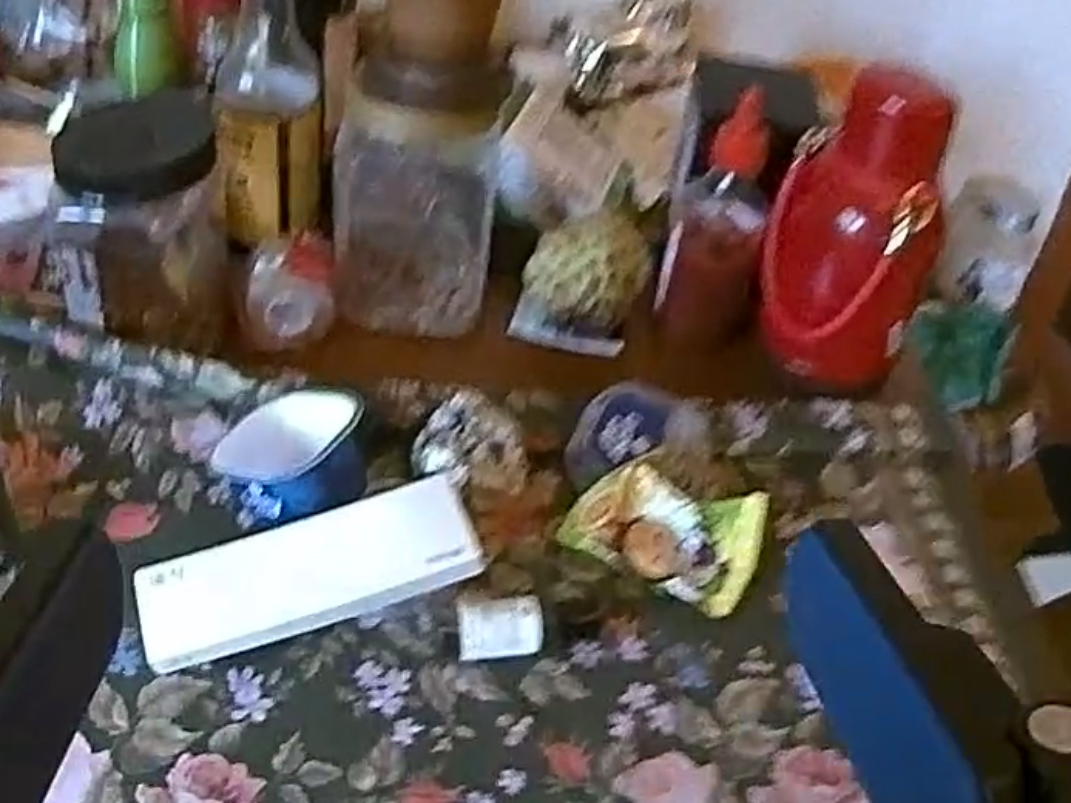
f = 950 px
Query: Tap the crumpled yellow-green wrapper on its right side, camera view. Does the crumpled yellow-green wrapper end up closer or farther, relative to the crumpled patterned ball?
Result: closer
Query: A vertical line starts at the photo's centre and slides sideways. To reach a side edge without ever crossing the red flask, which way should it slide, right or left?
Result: left
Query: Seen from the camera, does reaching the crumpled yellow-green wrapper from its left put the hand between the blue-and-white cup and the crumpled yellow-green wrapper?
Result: yes
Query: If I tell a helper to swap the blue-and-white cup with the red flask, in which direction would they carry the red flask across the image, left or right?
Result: left
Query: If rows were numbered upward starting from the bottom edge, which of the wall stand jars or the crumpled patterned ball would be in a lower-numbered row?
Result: the crumpled patterned ball
